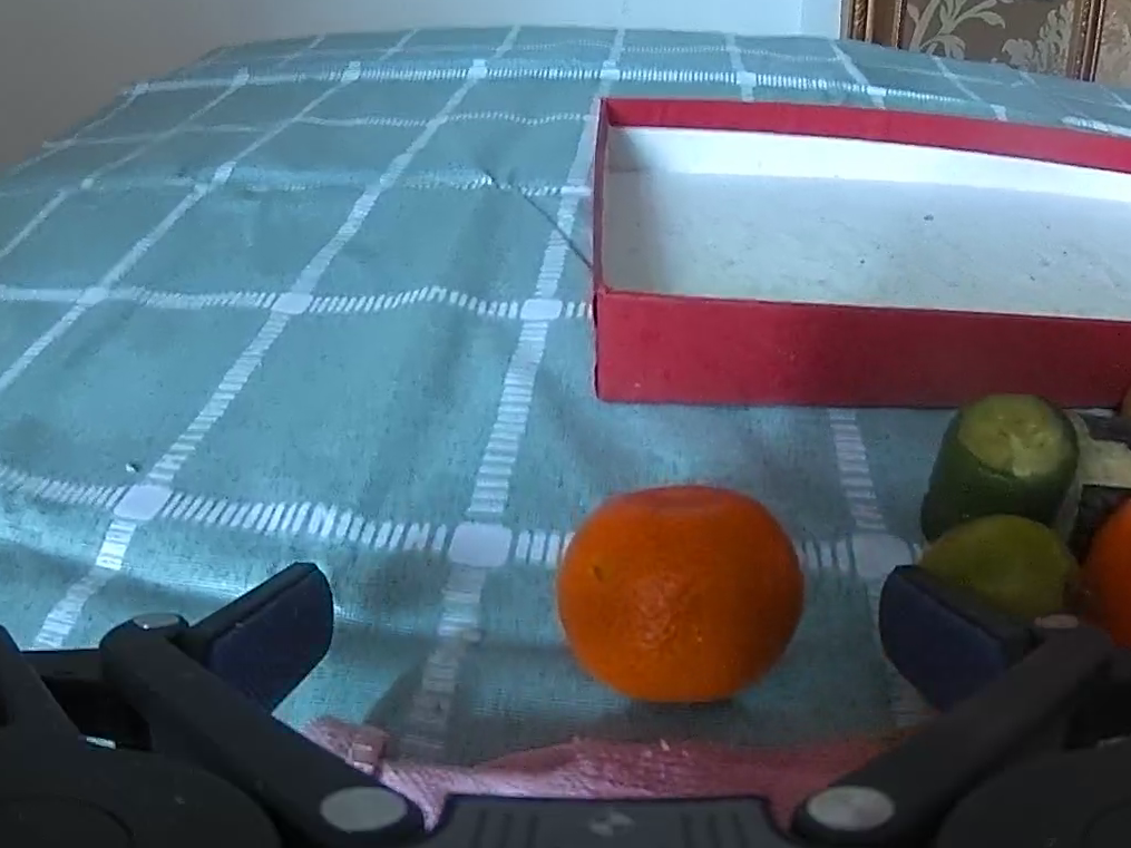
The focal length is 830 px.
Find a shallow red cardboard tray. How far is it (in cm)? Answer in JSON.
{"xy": [763, 224], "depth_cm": 32.0}
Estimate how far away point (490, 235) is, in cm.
31.3
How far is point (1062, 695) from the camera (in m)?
0.07
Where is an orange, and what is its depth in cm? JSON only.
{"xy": [676, 586], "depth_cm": 12.8}
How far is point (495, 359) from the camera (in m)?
0.24
